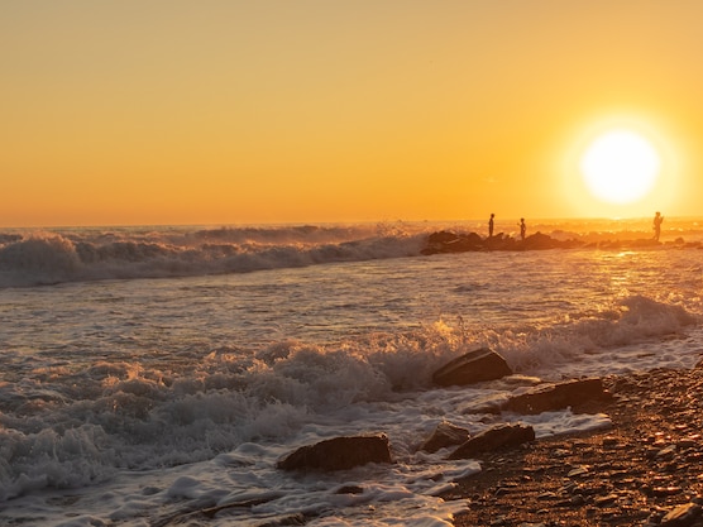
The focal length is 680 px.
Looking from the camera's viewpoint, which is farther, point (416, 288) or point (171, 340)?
point (416, 288)

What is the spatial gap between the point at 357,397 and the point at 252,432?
2.23 m

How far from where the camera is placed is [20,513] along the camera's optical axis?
6.74 meters

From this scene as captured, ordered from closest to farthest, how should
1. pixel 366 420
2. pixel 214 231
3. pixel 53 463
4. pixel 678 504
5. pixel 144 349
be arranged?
pixel 678 504 → pixel 53 463 → pixel 366 420 → pixel 144 349 → pixel 214 231

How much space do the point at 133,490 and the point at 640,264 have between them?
102ft

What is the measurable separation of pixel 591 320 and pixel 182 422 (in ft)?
33.6

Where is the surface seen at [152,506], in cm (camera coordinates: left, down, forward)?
(196, 239, 676)

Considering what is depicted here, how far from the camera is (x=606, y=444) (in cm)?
775

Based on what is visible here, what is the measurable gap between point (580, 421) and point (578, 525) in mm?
3478

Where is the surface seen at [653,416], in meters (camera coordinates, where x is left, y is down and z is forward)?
(-3.90, 1.98, 8.74)

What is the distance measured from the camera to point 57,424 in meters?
8.64

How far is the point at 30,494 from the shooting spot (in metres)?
7.24

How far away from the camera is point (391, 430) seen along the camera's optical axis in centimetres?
908

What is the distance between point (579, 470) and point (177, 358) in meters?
7.88

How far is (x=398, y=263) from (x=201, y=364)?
31.9m

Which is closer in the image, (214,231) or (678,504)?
(678,504)

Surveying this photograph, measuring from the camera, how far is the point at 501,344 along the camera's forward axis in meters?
13.4

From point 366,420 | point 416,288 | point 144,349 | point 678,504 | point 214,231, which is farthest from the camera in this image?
point 214,231

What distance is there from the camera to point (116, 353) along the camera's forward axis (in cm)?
1310

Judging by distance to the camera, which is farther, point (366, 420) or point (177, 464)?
point (366, 420)

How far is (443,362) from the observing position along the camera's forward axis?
12.3 m

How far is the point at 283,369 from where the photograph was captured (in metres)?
10.9

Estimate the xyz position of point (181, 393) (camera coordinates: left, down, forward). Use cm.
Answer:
(244, 187, 986)
